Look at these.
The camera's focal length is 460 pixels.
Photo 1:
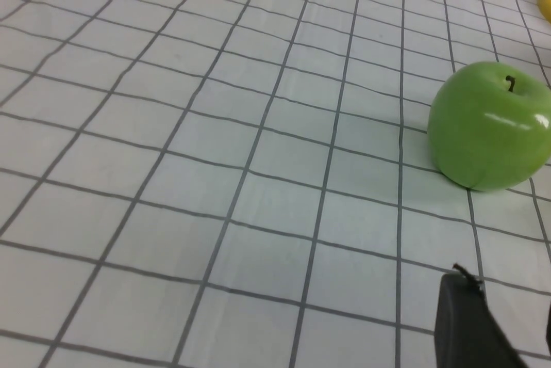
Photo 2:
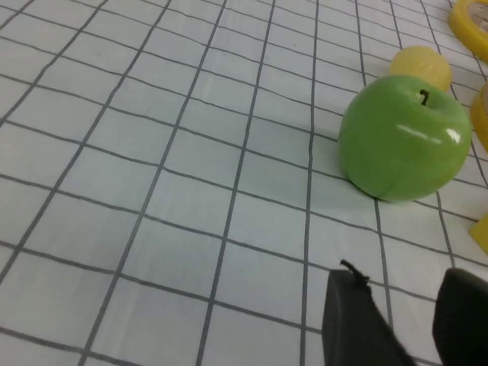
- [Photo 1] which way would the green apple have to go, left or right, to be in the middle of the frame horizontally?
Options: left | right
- left
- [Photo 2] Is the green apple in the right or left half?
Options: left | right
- right
